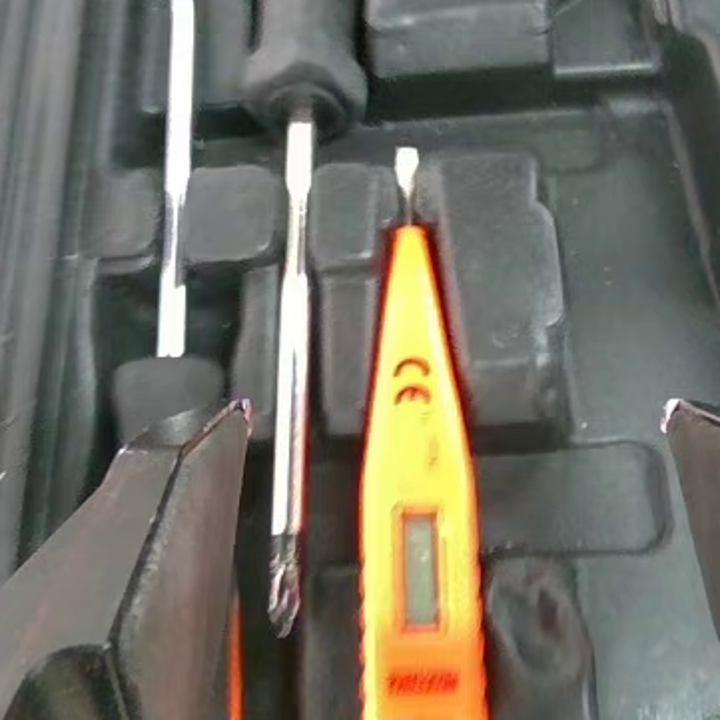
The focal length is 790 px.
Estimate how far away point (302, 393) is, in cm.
12.7
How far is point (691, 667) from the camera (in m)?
0.113
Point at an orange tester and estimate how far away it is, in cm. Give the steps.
Position in the image: (421, 587)
Edge pixels: (362, 498), (475, 496)
Size in the image = sqrt((475 - 362)^2 + (498 - 496)^2) = 113 px
Physical size ≈ 1.6 cm
Distance from the camera = focal length * physical size / size in the image = 790 * 1.6 / 113 = 11.2 cm
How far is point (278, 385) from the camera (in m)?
0.128
